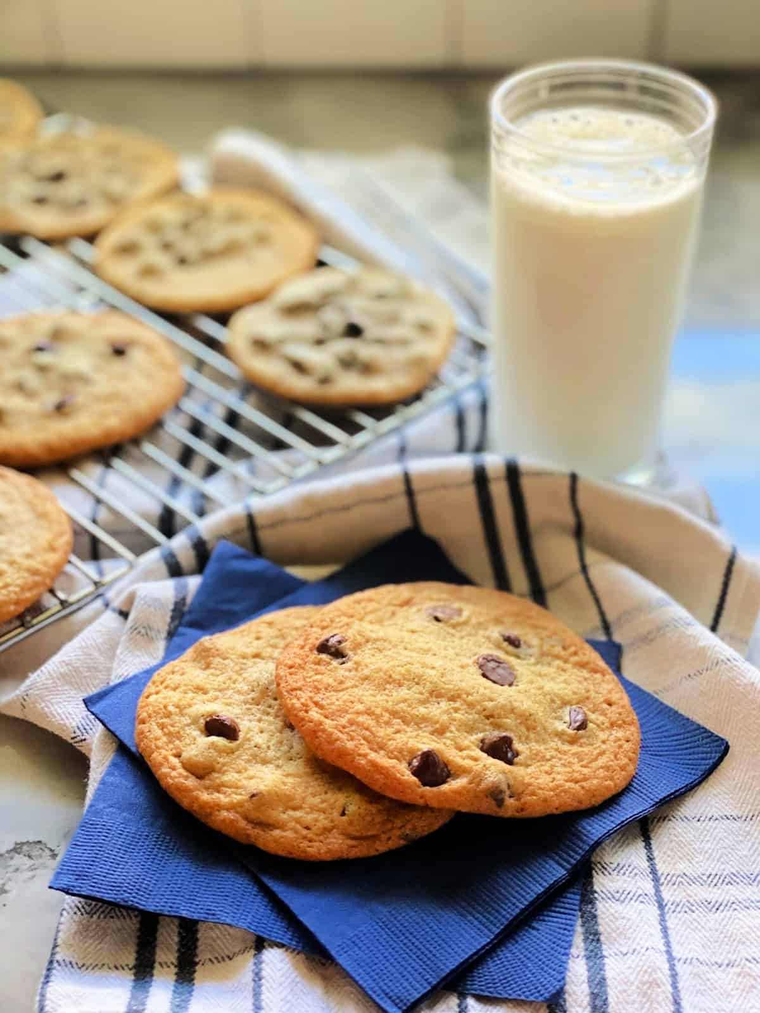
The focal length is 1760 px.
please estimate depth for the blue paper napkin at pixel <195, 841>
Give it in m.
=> Maybe 0.408 meters.
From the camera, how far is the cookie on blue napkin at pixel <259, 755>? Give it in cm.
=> Close to 41.5 centimeters.
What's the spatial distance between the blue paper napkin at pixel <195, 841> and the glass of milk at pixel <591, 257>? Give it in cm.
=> They're about 19.8 centimeters apart.
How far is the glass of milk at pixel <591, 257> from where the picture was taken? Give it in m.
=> Maybe 0.493 meters.
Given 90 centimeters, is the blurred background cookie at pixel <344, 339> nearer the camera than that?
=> yes
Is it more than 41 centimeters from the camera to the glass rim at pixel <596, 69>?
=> yes
